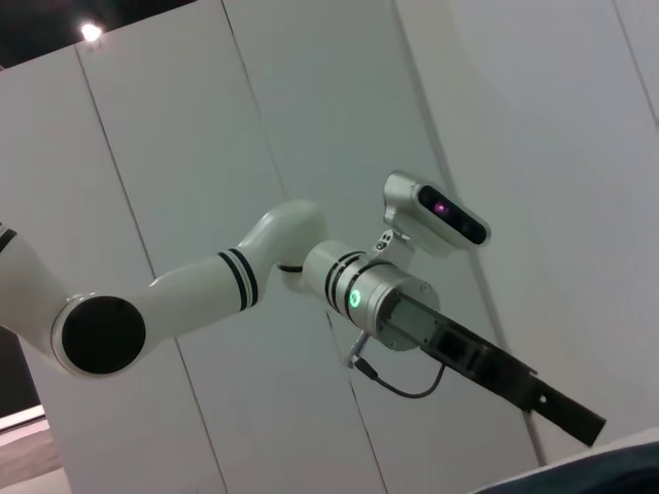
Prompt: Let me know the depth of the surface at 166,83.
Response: 1.47 m

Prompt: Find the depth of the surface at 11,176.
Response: 1.44 m

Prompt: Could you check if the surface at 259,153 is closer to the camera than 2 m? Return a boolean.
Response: true

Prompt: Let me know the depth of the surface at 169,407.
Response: 1.41 m

